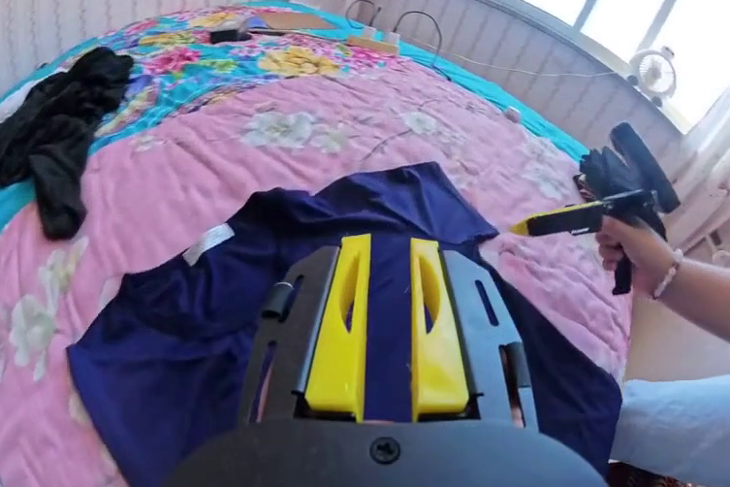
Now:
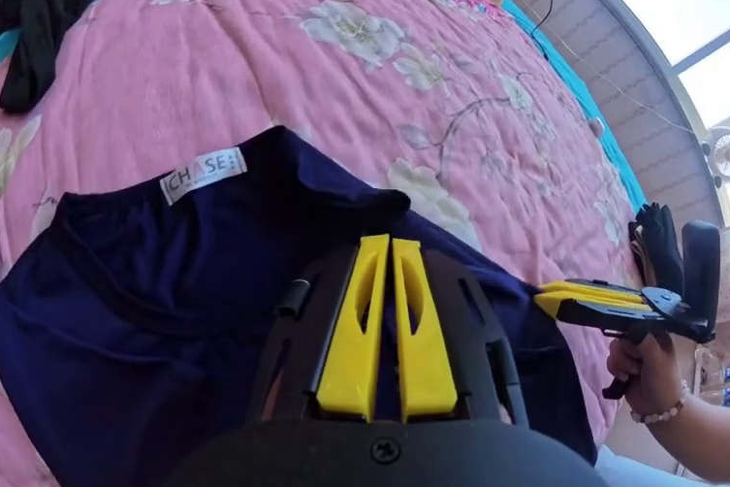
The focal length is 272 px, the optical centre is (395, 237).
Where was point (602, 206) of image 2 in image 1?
[532, 174]
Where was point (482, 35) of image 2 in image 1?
[381, 89]
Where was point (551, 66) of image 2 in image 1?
[456, 84]
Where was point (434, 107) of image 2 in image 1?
[346, 160]
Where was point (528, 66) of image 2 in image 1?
[430, 95]
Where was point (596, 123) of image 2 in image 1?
[511, 111]
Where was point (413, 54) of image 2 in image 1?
[324, 130]
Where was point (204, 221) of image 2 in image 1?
[214, 268]
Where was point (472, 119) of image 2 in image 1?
[378, 157]
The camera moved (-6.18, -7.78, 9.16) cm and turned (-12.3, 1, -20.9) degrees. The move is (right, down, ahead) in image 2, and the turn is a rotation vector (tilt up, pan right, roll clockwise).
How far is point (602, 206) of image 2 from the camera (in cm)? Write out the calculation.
Match in image 1: (532, 174)
Lens distortion: too large to triangulate
Estimated depth ≈ 47.0 cm
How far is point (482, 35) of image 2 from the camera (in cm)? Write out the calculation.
Match in image 1: (381, 89)
Lens distortion: too large to triangulate
Estimated depth ≈ 44.0 cm
